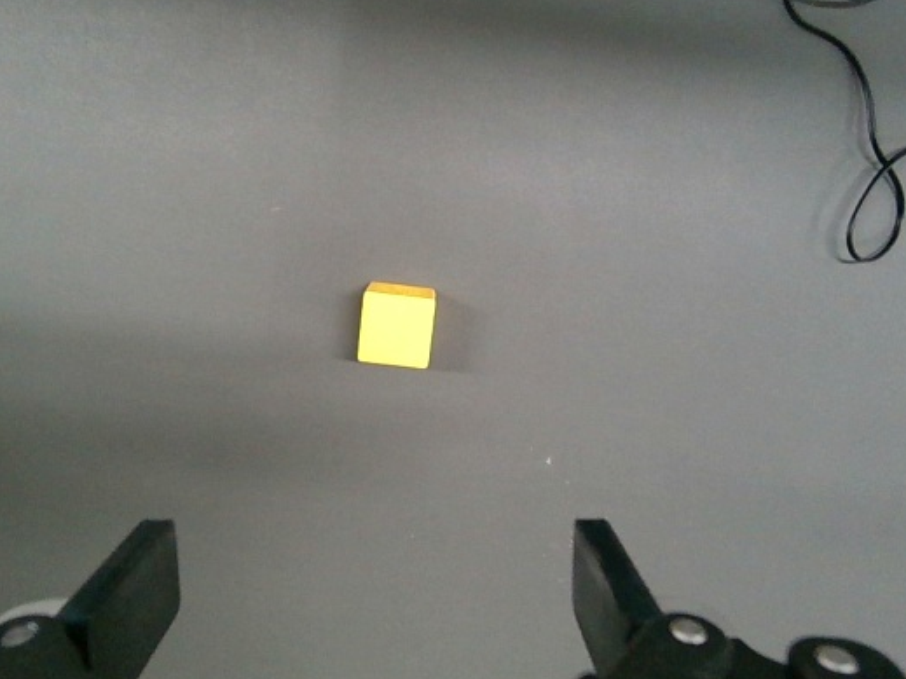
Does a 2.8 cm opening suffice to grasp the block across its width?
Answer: no
